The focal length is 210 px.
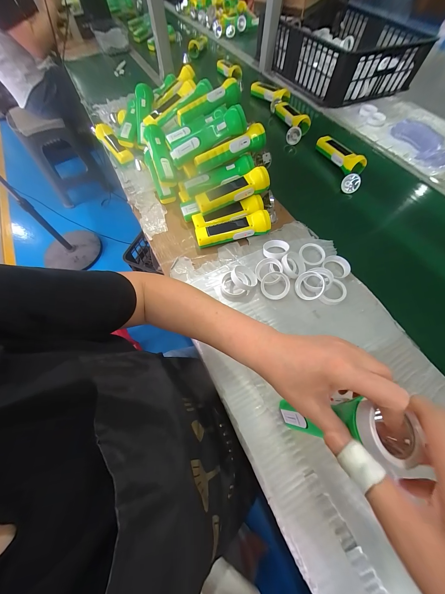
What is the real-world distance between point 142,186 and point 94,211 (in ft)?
4.614

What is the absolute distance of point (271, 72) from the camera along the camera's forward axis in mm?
917

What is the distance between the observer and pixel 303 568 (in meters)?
0.252

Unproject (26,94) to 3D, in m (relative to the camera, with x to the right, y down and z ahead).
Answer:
(-1.077, -1.114, 1.140)

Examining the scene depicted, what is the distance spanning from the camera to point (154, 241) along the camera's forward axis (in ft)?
1.583

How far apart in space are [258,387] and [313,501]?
15.1cm

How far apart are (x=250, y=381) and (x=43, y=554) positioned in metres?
0.267

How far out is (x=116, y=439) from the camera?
0.147 metres

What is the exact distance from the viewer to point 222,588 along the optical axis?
1.408 ft

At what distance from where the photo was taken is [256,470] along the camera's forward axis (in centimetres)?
29.1

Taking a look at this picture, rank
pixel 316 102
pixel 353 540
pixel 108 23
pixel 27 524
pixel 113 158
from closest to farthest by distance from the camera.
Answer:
1. pixel 27 524
2. pixel 353 540
3. pixel 113 158
4. pixel 316 102
5. pixel 108 23

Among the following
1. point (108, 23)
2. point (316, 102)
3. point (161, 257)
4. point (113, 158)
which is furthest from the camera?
point (108, 23)

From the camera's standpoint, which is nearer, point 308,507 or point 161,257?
point 308,507

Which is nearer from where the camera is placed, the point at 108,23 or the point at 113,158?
the point at 113,158

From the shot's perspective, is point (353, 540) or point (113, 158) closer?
point (353, 540)

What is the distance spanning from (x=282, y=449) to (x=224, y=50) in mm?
1679

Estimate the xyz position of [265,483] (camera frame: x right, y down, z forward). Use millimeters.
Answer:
(59, 254, 283)

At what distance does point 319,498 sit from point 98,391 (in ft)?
1.045

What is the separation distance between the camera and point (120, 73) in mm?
898

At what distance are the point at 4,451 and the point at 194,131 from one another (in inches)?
23.44

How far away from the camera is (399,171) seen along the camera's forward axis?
633 millimetres

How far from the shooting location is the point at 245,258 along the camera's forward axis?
1.476 ft

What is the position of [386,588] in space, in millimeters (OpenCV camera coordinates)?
(188, 334, 238)
